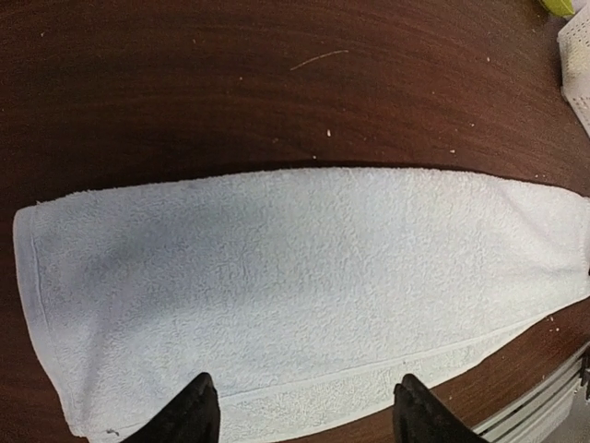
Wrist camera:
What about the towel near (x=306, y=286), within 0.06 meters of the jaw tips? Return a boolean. False
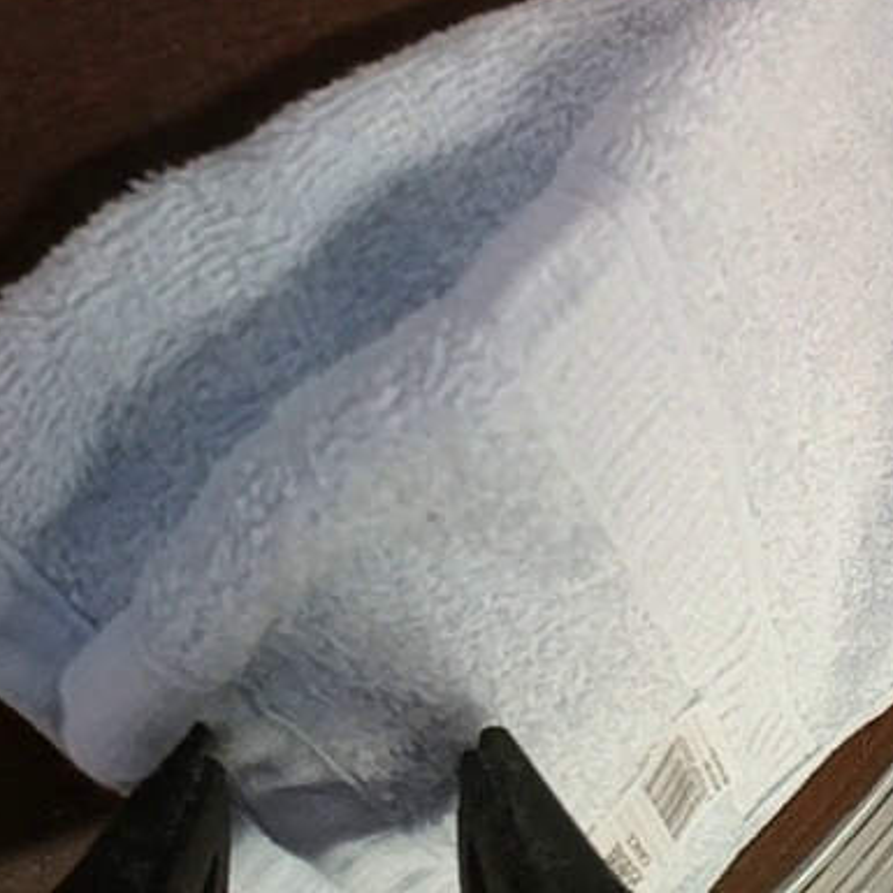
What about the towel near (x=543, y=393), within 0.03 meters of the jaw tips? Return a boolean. False
